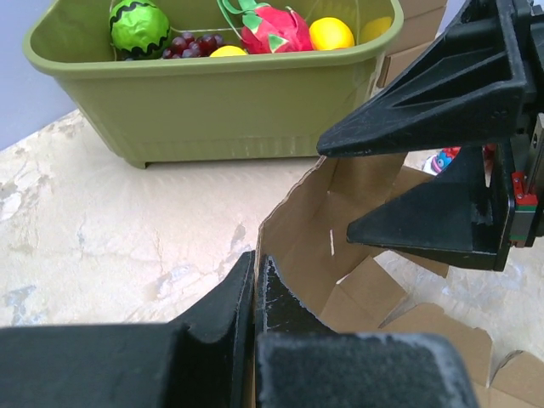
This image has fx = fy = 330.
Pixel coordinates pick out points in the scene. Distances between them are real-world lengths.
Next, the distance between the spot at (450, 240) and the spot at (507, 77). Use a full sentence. The spot at (450, 240) and the spot at (507, 77) are 8.9 cm apart.
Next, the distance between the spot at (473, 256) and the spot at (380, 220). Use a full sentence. The spot at (473, 256) and the spot at (380, 220) are 5.3 cm apart.
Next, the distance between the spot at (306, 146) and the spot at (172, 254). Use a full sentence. The spot at (306, 146) and the spot at (172, 254) are 20.0 cm apart.
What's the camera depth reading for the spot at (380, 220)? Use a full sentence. The depth of the spot at (380, 220) is 20.4 cm.
